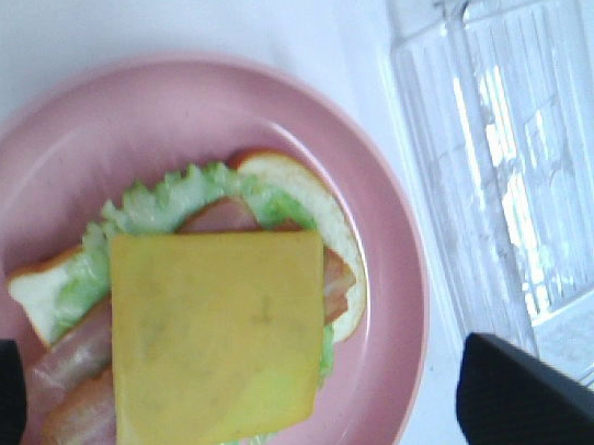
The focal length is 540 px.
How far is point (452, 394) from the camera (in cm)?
30.1
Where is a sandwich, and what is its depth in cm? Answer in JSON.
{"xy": [259, 191], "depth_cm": 21.7}
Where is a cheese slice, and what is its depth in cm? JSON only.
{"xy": [217, 314], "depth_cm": 20.5}
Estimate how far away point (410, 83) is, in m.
0.277
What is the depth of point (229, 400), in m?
0.209
